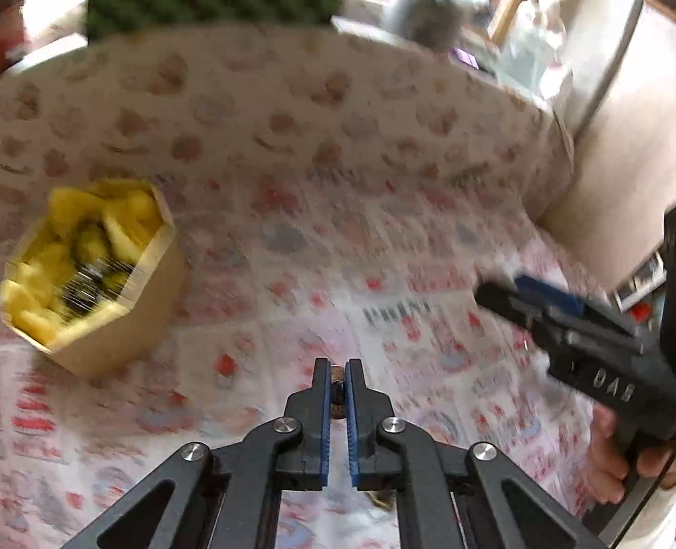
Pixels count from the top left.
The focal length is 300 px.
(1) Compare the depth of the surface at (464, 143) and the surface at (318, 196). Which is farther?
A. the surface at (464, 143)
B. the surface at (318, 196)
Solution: A
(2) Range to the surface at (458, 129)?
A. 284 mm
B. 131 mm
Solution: A
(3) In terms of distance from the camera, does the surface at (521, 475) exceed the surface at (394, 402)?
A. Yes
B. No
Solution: B
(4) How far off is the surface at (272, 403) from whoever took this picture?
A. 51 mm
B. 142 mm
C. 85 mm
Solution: B
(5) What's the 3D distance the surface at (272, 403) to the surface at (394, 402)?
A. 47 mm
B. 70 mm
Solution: B
